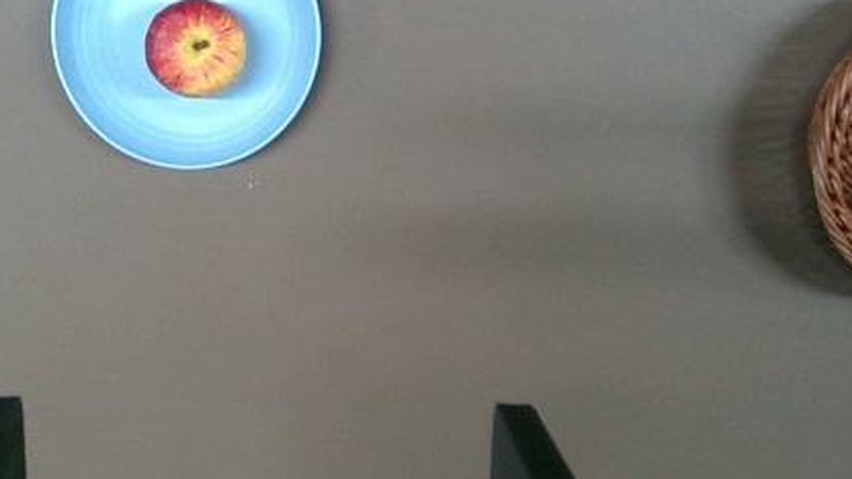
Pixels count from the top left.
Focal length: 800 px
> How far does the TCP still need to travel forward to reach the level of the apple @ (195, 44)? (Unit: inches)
~15 in.
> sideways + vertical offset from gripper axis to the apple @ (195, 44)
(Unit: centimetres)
7 cm left; 10 cm up.
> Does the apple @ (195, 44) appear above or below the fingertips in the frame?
Above.
